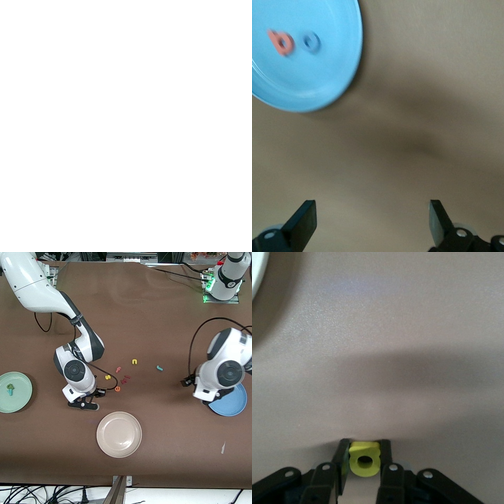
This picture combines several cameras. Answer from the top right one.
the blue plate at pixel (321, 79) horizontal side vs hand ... left
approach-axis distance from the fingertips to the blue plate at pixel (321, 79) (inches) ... 4.5
